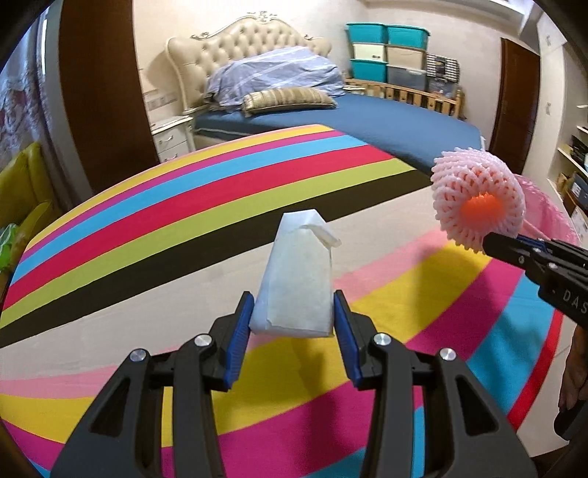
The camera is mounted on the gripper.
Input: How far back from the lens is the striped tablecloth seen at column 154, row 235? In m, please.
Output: around 0.217 m
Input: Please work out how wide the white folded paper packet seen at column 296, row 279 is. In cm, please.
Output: around 3.4 cm
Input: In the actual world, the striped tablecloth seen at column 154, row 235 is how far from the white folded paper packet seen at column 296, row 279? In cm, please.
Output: around 19.2 cm
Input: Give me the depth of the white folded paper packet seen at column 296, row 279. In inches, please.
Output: around 4.2 in
